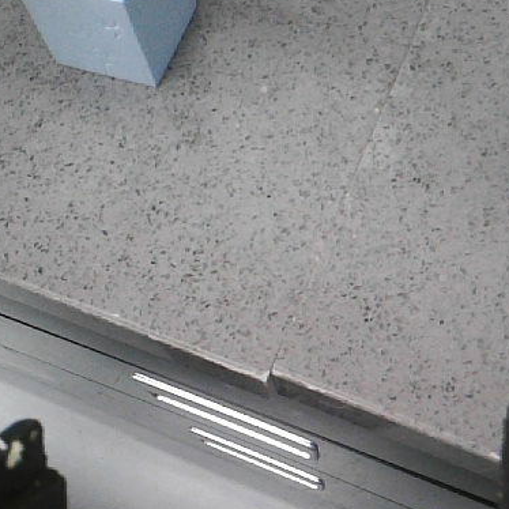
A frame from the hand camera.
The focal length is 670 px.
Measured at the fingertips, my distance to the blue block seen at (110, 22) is 26.3 cm.
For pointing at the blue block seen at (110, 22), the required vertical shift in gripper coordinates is up.
